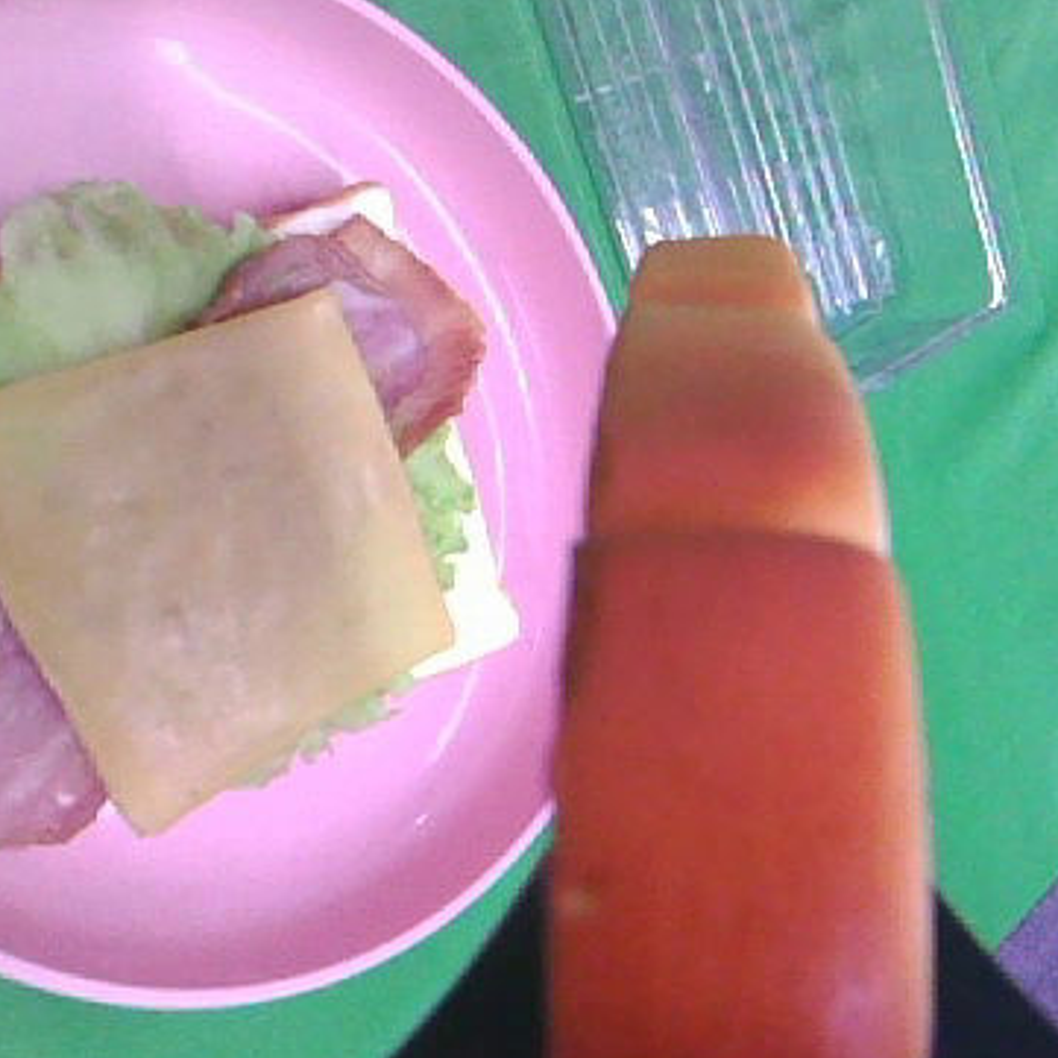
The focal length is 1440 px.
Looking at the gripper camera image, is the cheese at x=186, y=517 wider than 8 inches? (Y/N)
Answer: N
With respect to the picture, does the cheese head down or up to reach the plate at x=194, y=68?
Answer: up
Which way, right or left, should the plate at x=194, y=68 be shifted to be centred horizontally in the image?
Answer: right
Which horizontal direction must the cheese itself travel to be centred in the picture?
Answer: right
